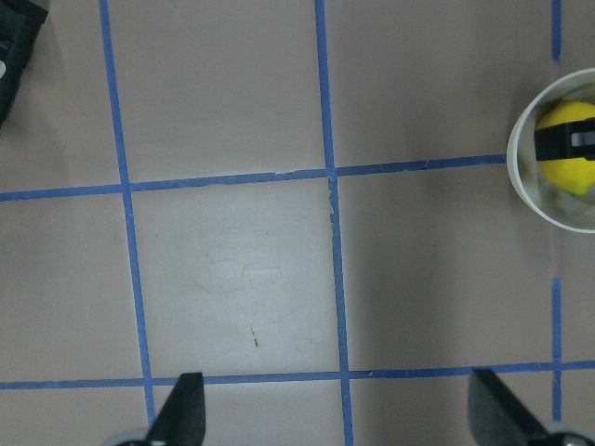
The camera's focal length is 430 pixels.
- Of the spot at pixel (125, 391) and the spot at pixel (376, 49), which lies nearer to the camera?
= spot at pixel (376, 49)
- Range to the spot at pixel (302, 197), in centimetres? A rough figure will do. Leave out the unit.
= 49
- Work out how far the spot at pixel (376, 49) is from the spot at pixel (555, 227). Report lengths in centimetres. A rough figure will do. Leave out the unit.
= 28
